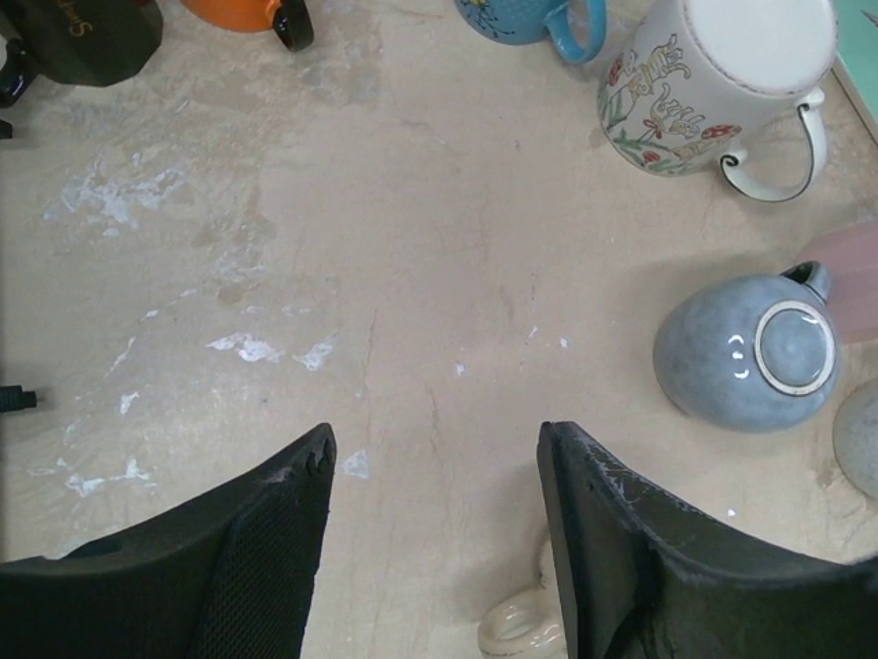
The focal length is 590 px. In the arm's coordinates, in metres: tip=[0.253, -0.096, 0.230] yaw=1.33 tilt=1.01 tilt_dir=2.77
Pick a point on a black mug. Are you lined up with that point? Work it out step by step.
Black mug: at (81, 41)
Where the gripper would land if lowered vertically: (392, 436)
Error right in the image ≈ -0.175 m
Error up in the image ≈ 0.207 m
Image right, in the arm's axes = (cos(yaw), sin(yaw)) = (cos(1.33), sin(1.33)) = (0.238, 0.971)
Image up, in the arm's axes = (-sin(yaw), cos(yaw)) = (-0.971, 0.238)
Move = error right · image right + error up · image up = -0.175 · (0.238, 0.971) + 0.207 · (-0.971, 0.238) = (-0.243, -0.121) m
Target = tip + move = (0.253, -0.096) + (-0.243, -0.121) = (0.010, -0.217) m
Distance to move = √((-0.243)² + (-0.121)²) = 0.271 m
Lined up (within 0.02 m)? 0.271 ≥ 0.02, so no
